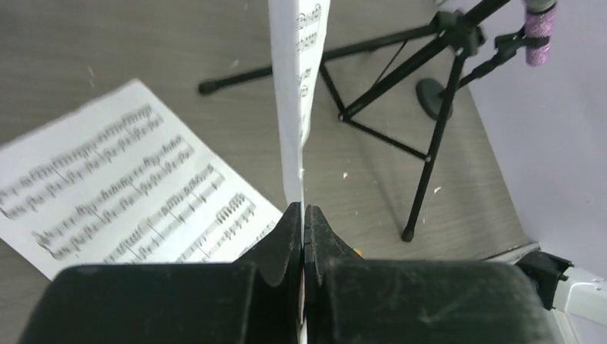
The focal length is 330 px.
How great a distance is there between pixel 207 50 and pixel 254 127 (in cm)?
13.0

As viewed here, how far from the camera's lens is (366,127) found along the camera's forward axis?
1.801 feet

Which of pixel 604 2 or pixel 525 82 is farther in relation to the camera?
pixel 525 82

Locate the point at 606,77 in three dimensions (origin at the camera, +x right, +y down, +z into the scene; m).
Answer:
(0.626, -0.194, 0.673)

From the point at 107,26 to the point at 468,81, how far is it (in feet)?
2.115

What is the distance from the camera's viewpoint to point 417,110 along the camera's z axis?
707mm

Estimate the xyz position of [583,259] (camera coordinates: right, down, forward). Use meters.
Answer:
(0.619, 0.193, 0.718)

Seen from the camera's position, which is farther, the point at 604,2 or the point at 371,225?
the point at 604,2

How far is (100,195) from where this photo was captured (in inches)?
13.49

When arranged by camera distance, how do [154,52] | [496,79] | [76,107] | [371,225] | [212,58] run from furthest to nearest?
1. [496,79]
2. [371,225]
3. [212,58]
4. [154,52]
5. [76,107]

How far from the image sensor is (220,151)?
433 mm

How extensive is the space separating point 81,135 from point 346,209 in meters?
0.353

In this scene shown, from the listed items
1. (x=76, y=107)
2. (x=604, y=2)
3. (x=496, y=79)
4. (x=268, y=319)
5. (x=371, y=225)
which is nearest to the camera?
(x=268, y=319)

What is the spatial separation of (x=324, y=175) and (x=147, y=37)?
30.7 centimetres

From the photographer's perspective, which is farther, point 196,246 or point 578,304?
point 578,304

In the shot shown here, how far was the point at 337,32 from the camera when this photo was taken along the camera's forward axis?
0.651m

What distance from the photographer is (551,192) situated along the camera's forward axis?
0.758m

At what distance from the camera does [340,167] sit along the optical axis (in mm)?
536

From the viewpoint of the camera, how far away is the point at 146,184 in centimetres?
37.0

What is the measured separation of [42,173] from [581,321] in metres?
1.010

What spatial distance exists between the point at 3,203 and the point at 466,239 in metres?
0.691

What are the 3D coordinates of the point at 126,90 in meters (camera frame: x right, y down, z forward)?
(-0.209, -0.096, 0.394)

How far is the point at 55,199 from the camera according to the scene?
12.66 inches
